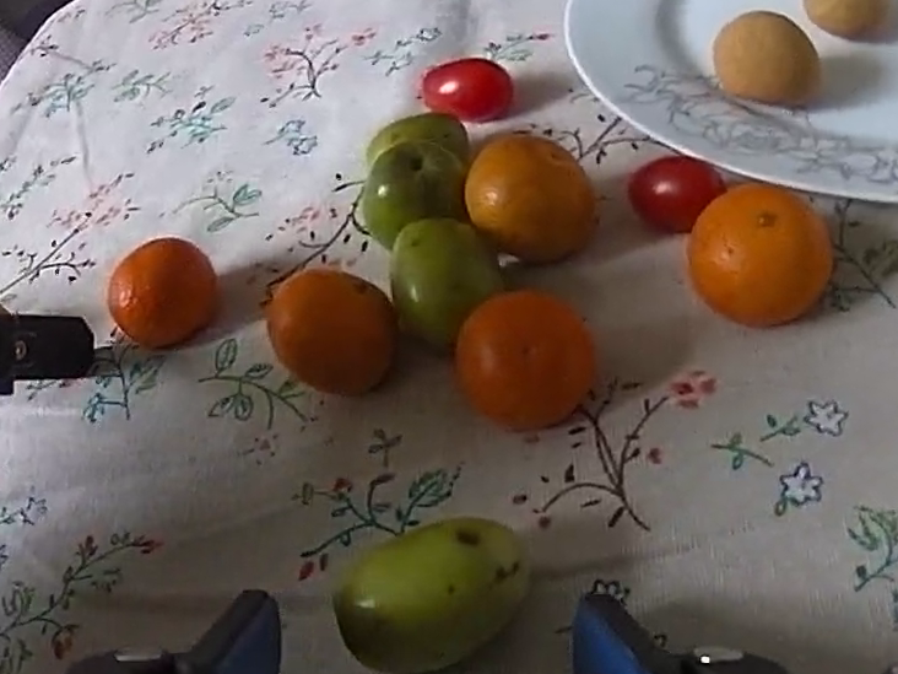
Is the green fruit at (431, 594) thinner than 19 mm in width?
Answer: Nope.
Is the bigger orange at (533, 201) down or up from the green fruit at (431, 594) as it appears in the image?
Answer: Up.
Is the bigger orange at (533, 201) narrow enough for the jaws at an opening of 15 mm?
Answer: Nope.
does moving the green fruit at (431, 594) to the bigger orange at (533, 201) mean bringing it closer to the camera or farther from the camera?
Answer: Farther.
